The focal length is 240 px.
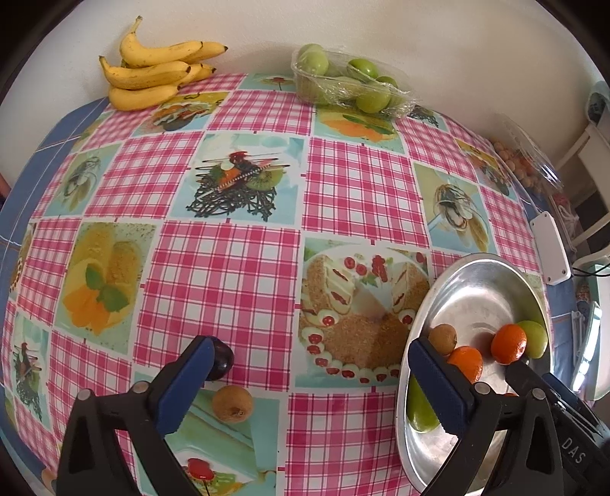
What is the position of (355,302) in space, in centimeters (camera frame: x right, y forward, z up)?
(3.5, 17.2, -2.5)

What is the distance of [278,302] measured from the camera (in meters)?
0.164

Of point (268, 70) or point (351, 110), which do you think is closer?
point (351, 110)

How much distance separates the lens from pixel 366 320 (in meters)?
0.168

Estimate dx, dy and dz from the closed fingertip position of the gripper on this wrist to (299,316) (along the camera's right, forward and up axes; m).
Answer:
(-0.006, 0.033, 0.001)

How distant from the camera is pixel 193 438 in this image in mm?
118

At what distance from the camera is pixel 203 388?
134mm

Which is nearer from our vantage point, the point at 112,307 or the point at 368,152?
the point at 112,307

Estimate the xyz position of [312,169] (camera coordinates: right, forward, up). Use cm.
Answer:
(0.3, 21.3, 9.6)

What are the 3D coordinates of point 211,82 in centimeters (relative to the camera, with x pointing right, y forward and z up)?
(-16.2, 27.2, 31.0)

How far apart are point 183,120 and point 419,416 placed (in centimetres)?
38.7

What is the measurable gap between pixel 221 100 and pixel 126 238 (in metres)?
0.228

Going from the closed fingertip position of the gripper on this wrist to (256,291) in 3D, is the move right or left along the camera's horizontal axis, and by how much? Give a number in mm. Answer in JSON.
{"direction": "left", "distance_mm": 38}

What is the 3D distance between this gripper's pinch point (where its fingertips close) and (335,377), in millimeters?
49

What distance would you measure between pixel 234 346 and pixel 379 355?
104mm

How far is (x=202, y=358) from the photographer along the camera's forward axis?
0.305 ft

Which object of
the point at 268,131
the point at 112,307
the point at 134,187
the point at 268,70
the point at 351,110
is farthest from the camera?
the point at 268,70

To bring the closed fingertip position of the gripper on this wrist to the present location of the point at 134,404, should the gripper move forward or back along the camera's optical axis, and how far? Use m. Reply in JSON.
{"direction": "back", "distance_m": 0.079}

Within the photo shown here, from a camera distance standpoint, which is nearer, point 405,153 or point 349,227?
point 349,227

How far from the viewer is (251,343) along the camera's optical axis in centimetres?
15.2

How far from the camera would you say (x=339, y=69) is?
232 mm

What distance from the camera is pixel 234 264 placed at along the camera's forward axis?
16.9cm

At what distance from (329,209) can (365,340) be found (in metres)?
0.114

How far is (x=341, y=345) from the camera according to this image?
0.159 meters

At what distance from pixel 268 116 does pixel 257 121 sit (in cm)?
1.7

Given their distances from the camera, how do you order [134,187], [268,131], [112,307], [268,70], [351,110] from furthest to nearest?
[268,70] → [351,110] → [268,131] → [134,187] → [112,307]

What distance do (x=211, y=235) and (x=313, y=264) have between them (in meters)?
0.085
